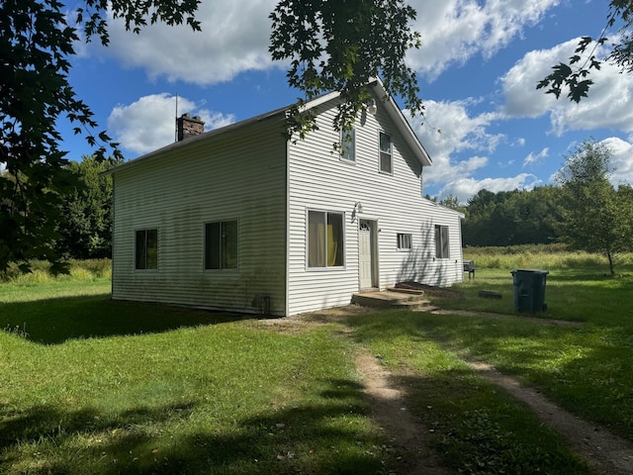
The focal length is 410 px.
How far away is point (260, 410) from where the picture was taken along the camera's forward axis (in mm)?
4426

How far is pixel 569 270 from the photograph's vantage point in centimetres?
2827

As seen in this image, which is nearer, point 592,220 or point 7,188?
point 7,188

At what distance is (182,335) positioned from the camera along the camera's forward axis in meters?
8.58

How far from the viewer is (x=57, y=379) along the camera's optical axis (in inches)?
223

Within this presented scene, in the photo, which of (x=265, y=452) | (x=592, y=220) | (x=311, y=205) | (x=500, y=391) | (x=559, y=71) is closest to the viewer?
(x=265, y=452)

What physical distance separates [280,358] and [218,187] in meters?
7.44

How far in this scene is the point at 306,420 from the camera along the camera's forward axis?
13.6ft

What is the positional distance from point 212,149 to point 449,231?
1140cm

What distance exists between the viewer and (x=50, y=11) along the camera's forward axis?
375 cm

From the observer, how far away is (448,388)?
5.18 m

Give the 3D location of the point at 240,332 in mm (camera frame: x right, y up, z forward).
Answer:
(-1639, -2046, 8891)

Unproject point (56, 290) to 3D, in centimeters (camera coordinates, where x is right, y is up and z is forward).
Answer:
(-1277, -260, 2019)

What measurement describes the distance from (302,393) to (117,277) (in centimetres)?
1358

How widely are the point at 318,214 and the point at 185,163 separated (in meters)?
5.13

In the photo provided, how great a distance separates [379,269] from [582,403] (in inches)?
374

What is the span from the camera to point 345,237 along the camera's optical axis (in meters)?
12.6

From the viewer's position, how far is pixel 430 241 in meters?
17.2

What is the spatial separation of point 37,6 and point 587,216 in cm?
2539

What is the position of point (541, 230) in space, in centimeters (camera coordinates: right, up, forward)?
(3998, 132, 7294)

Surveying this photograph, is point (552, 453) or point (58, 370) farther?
point (58, 370)

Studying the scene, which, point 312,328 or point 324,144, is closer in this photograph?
point 312,328

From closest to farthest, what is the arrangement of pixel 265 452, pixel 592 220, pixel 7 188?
pixel 7 188 → pixel 265 452 → pixel 592 220
